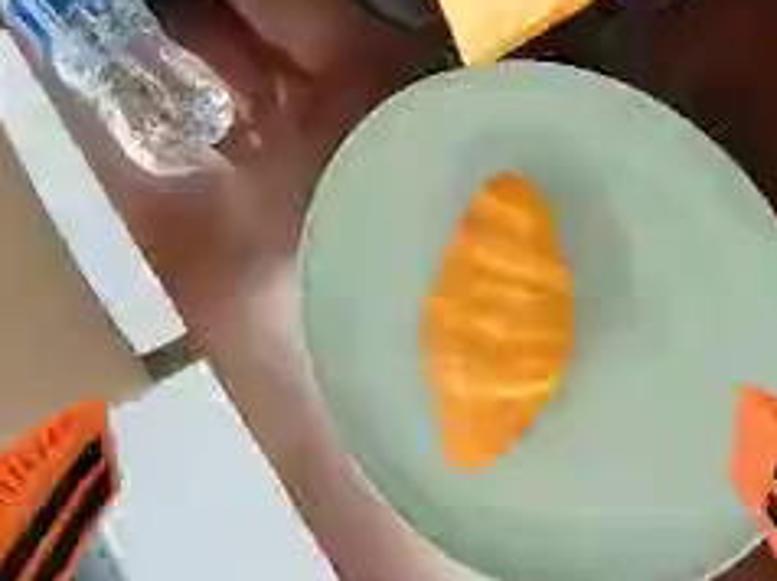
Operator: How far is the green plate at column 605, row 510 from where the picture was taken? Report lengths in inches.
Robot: 14.4 inches
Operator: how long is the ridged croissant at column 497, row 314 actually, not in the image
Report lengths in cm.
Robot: 13.1 centimetres
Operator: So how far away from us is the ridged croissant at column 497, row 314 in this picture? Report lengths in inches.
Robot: 13.3 inches
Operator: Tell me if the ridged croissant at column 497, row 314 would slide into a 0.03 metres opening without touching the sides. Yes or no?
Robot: no
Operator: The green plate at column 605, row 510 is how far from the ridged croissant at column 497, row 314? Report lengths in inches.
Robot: 4.4 inches
